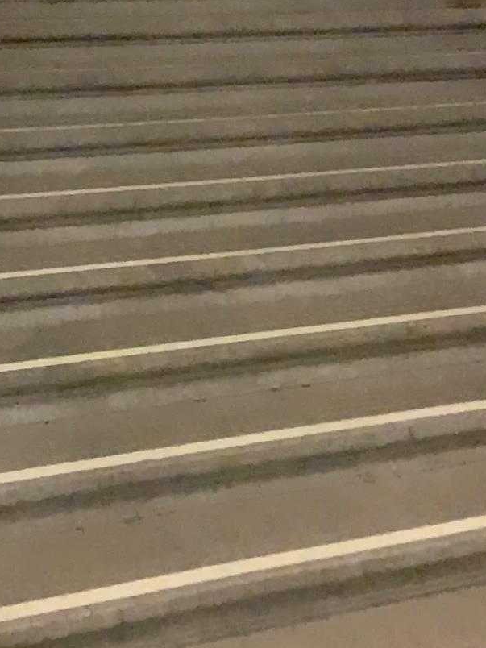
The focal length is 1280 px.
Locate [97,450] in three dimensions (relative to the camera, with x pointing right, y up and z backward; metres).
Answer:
(-0.34, -0.30, -3.03)

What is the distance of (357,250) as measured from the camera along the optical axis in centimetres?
391

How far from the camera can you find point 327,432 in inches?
128

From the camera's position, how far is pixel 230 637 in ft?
9.03

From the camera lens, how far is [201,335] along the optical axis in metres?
3.44

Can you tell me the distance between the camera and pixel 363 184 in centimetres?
423

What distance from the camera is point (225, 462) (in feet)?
10.1

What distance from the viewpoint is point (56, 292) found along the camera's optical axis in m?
3.48

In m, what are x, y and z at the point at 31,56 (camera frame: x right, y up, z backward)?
(-0.74, 0.94, -4.44)

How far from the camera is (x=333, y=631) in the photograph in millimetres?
2801

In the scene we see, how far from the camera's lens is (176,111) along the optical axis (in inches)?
172
